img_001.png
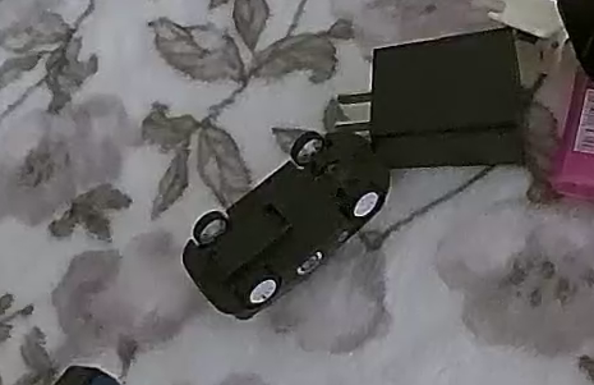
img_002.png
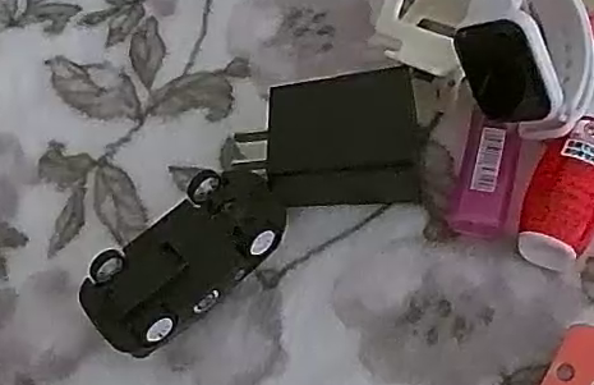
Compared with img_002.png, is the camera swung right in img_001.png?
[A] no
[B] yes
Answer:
[A] no
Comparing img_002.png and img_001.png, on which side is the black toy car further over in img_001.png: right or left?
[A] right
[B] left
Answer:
[A] right
